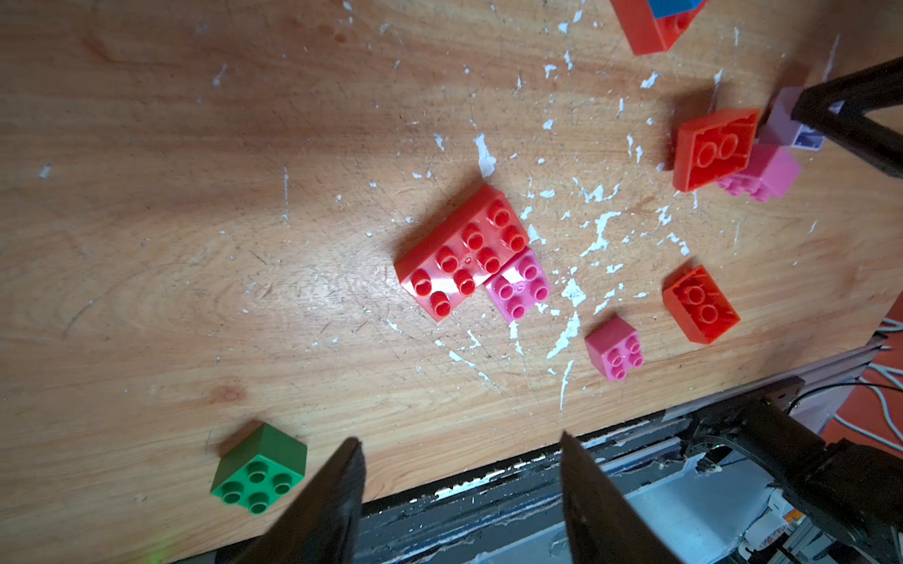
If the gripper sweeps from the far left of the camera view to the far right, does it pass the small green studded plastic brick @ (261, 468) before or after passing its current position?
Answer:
before
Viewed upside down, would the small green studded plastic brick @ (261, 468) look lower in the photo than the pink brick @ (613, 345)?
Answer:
no
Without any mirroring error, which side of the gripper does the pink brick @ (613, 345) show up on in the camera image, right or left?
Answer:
right
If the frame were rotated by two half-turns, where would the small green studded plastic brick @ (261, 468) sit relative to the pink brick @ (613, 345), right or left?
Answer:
left
